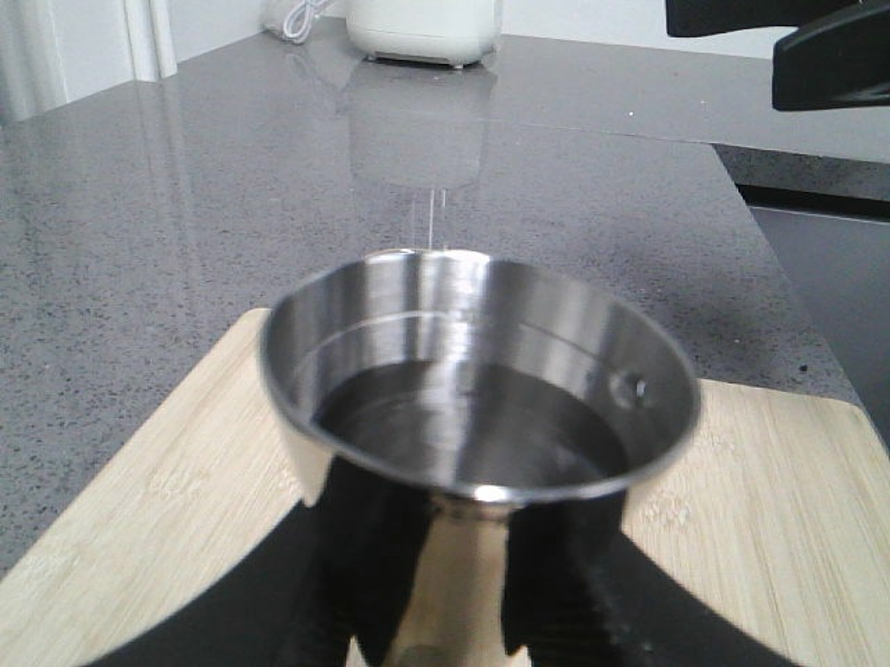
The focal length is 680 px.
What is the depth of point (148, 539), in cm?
20.9
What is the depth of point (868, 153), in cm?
71.4
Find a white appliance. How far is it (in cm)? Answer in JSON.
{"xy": [452, 34], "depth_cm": 89.5}
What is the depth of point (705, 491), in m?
0.243
